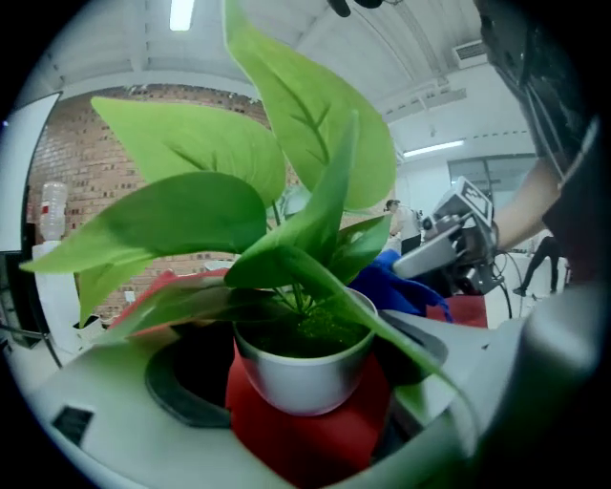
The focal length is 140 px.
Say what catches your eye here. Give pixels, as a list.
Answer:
- small white flower pot (303, 377)

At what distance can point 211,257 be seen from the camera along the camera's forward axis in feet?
4.016
